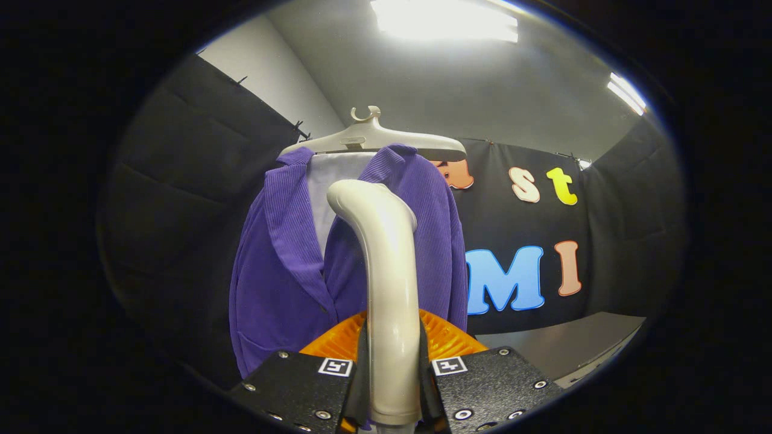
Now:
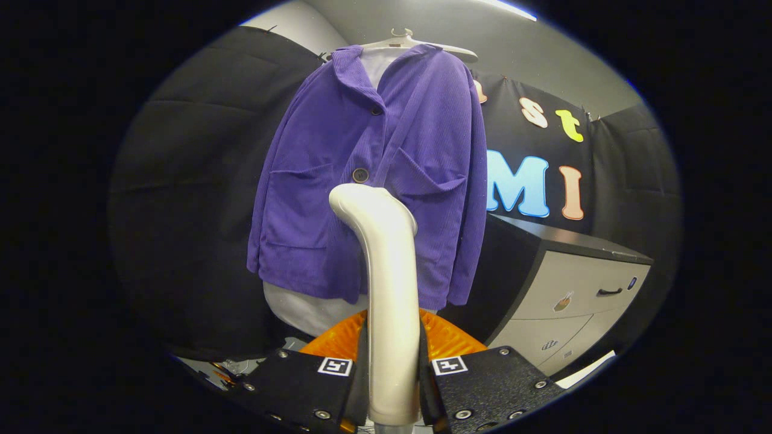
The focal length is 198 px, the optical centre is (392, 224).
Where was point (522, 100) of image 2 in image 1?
[512, 171]
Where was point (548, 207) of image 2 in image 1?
[543, 295]
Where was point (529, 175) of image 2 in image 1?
[523, 268]
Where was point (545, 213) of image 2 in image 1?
[540, 303]
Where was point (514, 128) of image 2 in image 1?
[504, 212]
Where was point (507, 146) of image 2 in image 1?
[498, 239]
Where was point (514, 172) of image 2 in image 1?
[506, 270]
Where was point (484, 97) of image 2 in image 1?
[469, 180]
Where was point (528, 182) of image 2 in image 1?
[521, 277]
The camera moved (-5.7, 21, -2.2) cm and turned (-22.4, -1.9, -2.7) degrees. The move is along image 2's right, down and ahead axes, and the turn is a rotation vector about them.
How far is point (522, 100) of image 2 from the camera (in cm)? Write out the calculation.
Same point in image 1: (512, 171)
Lens distortion: too large to triangulate
Depth ≈ 68.1 cm
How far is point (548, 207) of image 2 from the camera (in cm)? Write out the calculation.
Same point in image 1: (543, 295)
Lens distortion: too large to triangulate
Depth ≈ 66.9 cm
